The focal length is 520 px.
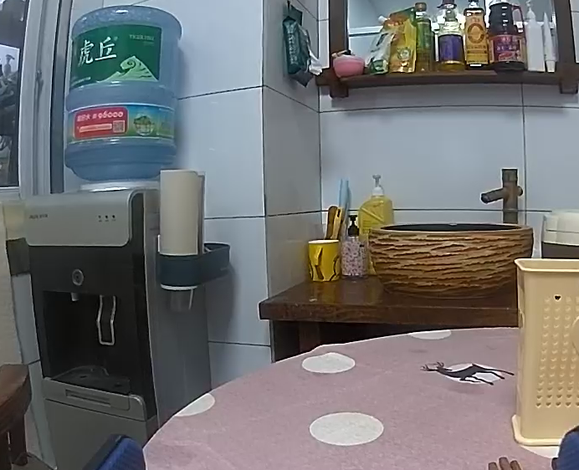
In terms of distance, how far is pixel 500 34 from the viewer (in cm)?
120.5

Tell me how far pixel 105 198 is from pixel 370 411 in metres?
0.693

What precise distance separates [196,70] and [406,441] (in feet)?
3.374

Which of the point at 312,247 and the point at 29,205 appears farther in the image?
the point at 312,247

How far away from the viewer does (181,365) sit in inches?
43.36

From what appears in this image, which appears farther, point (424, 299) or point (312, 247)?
point (312, 247)

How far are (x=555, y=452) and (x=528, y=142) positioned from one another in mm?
1137

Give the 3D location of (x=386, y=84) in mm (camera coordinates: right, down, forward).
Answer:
(265, -433, 1399)

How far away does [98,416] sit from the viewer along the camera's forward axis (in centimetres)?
101.2

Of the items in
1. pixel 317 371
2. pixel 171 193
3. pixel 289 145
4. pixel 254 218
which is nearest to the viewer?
pixel 317 371

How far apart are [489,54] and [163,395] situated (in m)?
1.165

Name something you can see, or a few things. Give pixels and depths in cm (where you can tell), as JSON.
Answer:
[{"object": "sink counter", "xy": [434, 295], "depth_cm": 103.2}, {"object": "water dispenser", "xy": [99, 295]}]

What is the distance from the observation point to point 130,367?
1.000m

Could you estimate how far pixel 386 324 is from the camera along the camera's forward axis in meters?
1.053

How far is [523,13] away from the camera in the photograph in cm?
121.1

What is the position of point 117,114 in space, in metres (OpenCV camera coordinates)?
(-0.360, -0.253, 1.009)

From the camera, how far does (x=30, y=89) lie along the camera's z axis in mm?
1116

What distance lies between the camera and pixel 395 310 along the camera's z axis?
0.999m
